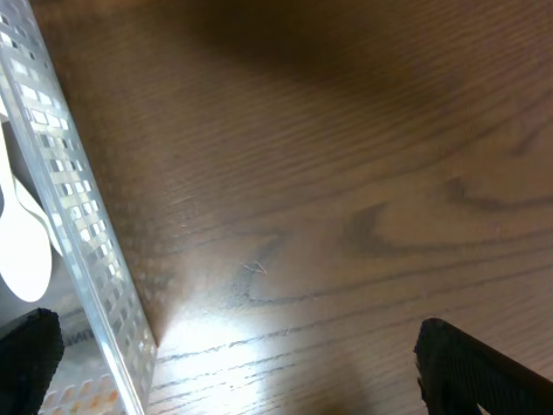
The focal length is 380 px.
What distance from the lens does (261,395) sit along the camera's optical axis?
28.8 cm

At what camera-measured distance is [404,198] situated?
0.283 m

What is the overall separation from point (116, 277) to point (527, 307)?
0.300 metres

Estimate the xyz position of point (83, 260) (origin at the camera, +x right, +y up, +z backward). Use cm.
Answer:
(-9.2, -2.5, -17.2)

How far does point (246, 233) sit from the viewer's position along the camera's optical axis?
27.1 cm

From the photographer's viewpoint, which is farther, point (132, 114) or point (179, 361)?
point (179, 361)

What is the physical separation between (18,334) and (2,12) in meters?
0.195

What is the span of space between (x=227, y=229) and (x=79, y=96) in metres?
0.137

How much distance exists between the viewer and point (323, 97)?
266 millimetres

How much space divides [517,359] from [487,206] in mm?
122

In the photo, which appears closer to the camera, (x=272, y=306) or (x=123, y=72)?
(x=123, y=72)

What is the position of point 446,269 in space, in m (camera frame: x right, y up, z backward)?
(0.124, -0.045, -0.293)

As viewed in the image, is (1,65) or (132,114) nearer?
(1,65)

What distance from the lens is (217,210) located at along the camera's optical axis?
26.6 cm

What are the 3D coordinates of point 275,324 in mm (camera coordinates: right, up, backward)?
(-1, -86, -282)

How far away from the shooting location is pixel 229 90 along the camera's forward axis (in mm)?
258

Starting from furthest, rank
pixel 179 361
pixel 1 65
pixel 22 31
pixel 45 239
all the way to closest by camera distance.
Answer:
pixel 179 361
pixel 45 239
pixel 22 31
pixel 1 65

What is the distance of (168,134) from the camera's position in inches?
10.06

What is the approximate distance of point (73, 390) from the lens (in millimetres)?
253

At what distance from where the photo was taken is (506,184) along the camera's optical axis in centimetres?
29.1

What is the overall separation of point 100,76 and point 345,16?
0.171m

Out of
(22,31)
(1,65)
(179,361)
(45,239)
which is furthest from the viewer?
(179,361)

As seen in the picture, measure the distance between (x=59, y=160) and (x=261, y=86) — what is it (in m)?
0.138
